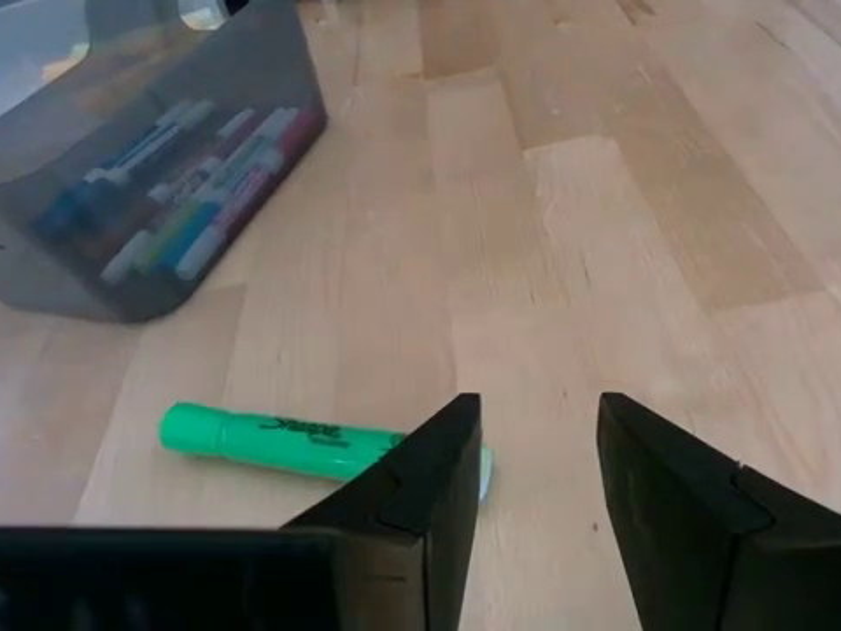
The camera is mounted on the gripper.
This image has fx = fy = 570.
Quick check: fingertips to the green marker, along the approach axis, how far in millimeters? No need to be exact. Just the number. 59
Compared with the jaws, is the green marker on the left or the right? left
sideways + vertical offset from gripper axis to the grey bin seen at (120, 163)
In millimeters, please. No need to be exact. Just the number. Positive means right and up. -158, +38
Should the gripper go up or down in the onboard camera view so it's aimed squarely at the green marker? down
Estimate the distance between the camera and the grey bin. In millimeters, please. No need to be exact. Just the number. 222
